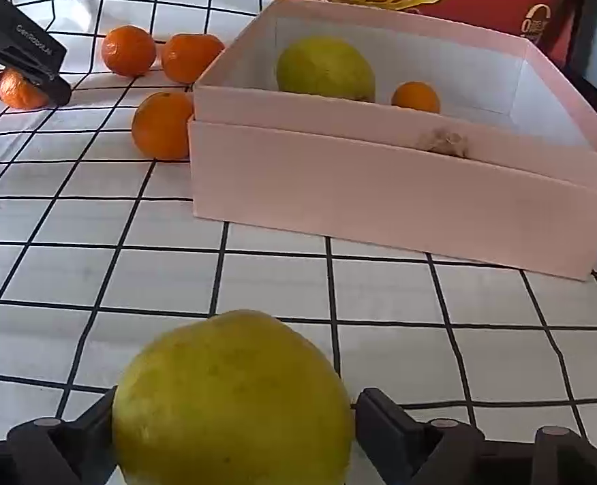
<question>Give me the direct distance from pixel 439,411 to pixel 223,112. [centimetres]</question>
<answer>14.4 cm</answer>
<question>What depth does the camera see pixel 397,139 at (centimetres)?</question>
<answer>20.3 cm</answer>
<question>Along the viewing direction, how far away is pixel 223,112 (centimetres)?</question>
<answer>20.7 cm</answer>
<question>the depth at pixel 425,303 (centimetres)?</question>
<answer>20.9 cm</answer>
